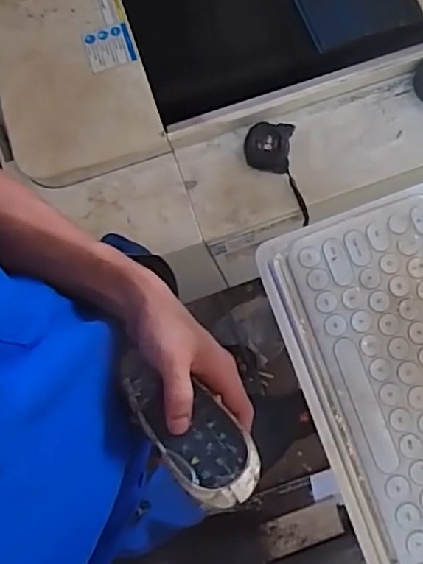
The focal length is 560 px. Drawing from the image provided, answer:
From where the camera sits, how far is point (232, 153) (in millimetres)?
820

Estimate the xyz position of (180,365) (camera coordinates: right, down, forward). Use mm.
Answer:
(-23, 62, 456)

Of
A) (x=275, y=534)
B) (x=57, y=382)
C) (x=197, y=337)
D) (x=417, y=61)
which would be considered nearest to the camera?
(x=57, y=382)

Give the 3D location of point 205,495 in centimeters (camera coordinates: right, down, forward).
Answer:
(-0.2, 15.1, 43.8)

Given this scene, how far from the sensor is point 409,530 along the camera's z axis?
41.8 centimetres

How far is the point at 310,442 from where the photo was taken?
1.512m

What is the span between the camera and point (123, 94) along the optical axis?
78.5cm

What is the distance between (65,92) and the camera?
2.645ft

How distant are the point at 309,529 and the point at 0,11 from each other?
131.1cm

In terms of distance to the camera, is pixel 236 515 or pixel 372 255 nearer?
pixel 372 255

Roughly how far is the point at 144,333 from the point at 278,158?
1.297 ft

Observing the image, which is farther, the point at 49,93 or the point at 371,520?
the point at 49,93

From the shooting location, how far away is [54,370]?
0.415 metres

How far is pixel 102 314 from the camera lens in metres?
0.497

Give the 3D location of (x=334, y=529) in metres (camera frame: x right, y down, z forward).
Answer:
(0.308, 0.596, 1.462)

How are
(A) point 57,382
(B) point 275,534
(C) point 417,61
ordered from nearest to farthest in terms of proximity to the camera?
(A) point 57,382, (C) point 417,61, (B) point 275,534

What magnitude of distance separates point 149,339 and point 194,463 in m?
0.097

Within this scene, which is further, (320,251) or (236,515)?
(236,515)

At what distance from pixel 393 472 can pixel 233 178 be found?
0.495 meters

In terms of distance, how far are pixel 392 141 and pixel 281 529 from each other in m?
1.055

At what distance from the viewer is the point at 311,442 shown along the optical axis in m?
1.512

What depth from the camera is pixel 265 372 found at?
155.6cm

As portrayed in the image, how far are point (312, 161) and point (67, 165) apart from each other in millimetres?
353
